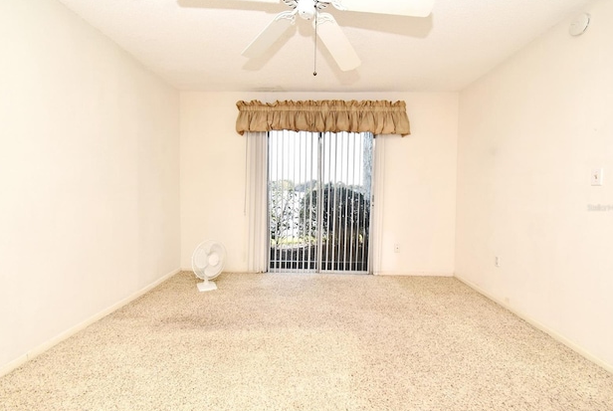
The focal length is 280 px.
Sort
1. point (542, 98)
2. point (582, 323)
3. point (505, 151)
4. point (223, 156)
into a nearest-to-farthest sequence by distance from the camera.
point (582, 323) < point (542, 98) < point (505, 151) < point (223, 156)

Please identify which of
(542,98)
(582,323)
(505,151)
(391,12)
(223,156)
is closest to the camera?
(391,12)

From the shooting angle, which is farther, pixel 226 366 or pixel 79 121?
pixel 79 121

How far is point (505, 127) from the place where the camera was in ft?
8.68

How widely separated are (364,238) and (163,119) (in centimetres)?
278

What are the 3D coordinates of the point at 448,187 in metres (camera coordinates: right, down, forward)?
(1.77, -0.22, 3.55)

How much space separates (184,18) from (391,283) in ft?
10.5

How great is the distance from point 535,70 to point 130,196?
3623 millimetres

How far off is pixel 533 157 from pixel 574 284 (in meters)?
0.99

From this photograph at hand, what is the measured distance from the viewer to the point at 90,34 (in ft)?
6.99

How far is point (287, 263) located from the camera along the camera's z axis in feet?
12.1

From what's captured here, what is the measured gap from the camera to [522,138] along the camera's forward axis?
2414 mm

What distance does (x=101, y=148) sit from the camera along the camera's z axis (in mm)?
2246

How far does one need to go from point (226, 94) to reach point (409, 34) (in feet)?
7.41

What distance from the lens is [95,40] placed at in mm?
2176

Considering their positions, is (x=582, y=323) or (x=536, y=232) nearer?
(x=582, y=323)

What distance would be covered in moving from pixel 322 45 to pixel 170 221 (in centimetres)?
253

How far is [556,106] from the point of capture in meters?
2.07

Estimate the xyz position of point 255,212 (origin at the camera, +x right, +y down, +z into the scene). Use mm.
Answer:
(-650, 91, 3577)

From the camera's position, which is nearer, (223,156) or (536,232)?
(536,232)

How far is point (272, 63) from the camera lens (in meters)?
2.76

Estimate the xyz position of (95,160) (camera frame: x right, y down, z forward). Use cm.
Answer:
(-164, -35, 218)

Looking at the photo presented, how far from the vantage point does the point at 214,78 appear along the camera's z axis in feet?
10.3
